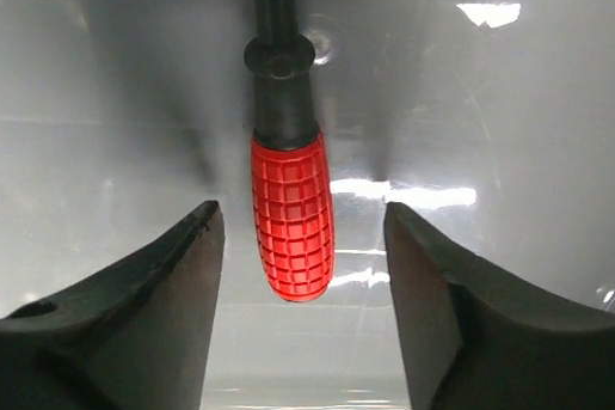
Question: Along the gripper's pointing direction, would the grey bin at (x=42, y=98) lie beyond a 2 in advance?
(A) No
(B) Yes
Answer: (A) No

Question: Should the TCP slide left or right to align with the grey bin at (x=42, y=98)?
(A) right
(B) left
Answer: (B) left

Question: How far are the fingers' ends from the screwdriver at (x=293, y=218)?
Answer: 10 mm

